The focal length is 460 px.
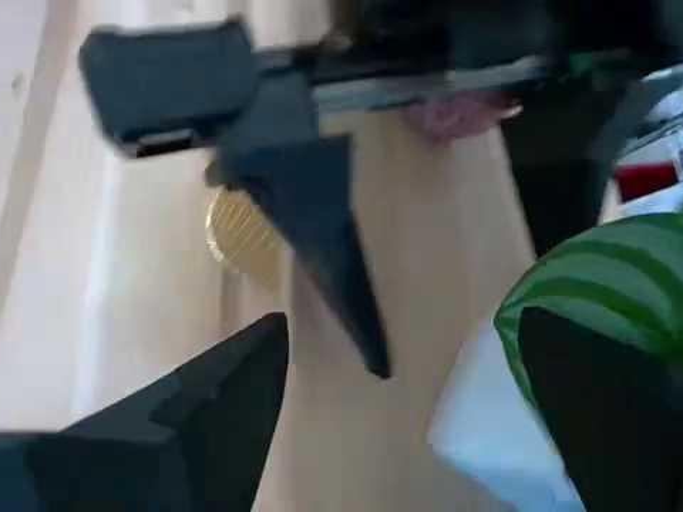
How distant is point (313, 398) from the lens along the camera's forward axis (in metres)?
0.152

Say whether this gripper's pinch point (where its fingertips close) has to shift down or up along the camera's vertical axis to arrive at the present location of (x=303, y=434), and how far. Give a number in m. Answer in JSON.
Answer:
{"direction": "down", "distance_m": 0.039}

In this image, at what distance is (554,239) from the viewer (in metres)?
0.163

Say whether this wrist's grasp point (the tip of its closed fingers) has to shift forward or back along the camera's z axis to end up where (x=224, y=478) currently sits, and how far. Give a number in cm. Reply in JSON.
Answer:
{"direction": "back", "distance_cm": 3.8}

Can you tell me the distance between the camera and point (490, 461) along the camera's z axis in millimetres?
131

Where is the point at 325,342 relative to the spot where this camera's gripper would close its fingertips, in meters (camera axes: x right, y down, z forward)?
(-0.021, 0.011, 0.051)

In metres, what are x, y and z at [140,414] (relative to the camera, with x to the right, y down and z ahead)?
(-0.026, 0.021, 0.062)

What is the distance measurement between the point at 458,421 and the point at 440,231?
0.080 meters

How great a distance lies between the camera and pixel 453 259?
0.635 ft

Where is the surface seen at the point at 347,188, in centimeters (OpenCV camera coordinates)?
(0.2, -1.7, 11.5)

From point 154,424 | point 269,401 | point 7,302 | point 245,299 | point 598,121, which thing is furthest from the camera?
point 245,299

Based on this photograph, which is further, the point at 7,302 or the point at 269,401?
the point at 7,302

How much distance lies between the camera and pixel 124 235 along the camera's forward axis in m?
0.283

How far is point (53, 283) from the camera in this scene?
10.23 inches

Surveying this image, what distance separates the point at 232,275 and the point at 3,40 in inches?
7.72

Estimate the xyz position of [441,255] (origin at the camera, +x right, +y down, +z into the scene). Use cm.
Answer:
(4.2, 0.0, 19.2)

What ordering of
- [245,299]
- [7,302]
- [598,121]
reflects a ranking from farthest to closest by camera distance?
[245,299], [7,302], [598,121]

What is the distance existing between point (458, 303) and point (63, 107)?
0.266 m

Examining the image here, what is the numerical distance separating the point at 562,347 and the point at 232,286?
0.245 metres

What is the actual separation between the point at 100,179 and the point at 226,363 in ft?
0.829

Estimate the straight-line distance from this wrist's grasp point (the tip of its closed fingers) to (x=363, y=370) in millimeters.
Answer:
58

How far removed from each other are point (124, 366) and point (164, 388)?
0.722 feet

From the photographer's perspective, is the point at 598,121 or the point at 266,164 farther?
the point at 598,121

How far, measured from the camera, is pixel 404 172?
19.6cm

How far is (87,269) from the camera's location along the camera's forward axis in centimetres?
26.9

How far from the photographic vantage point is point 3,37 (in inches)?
11.25

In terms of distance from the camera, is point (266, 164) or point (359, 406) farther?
point (359, 406)
